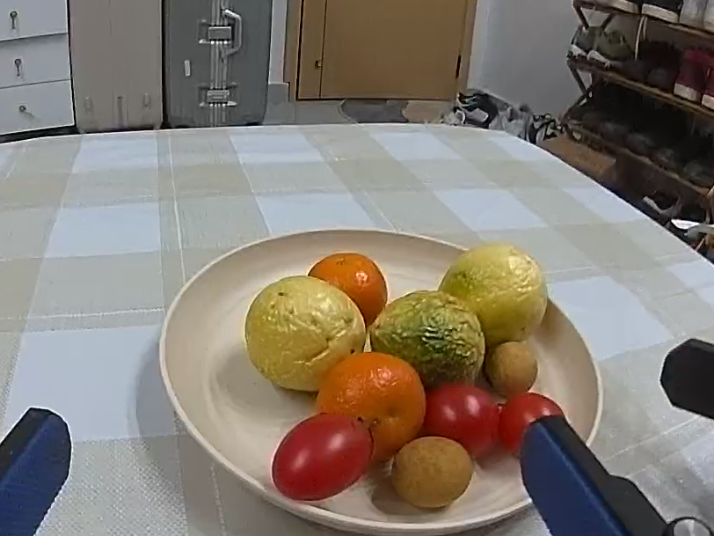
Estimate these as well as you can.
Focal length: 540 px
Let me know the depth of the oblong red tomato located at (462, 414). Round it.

19 cm

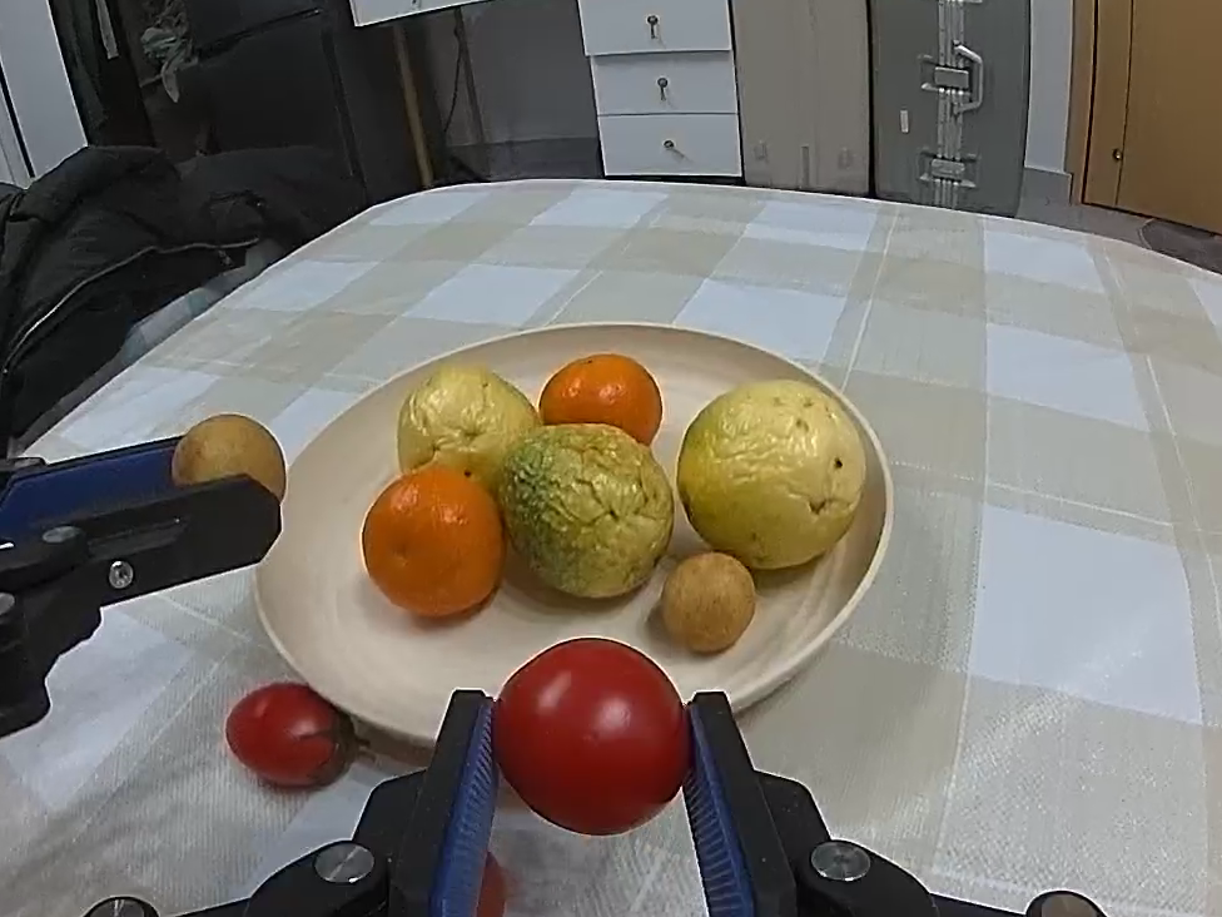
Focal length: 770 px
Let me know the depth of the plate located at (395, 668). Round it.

22 cm

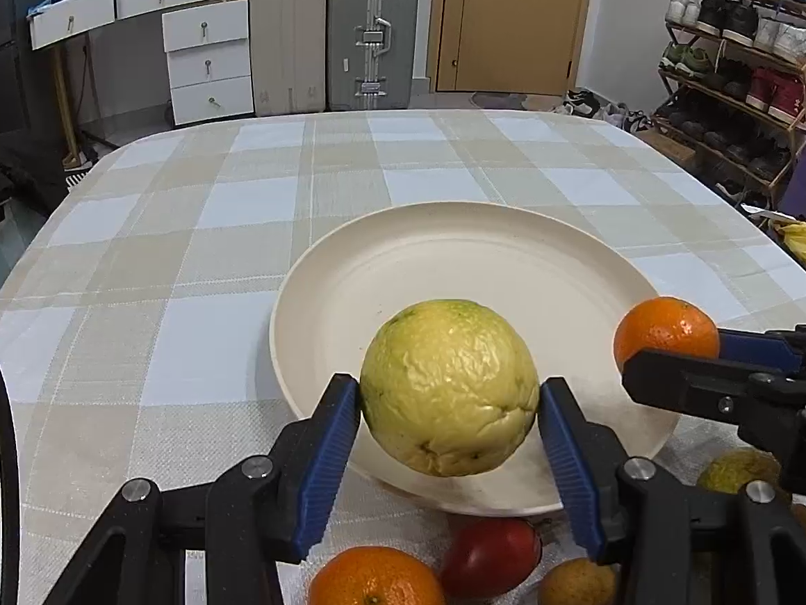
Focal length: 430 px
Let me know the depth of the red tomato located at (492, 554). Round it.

11 cm

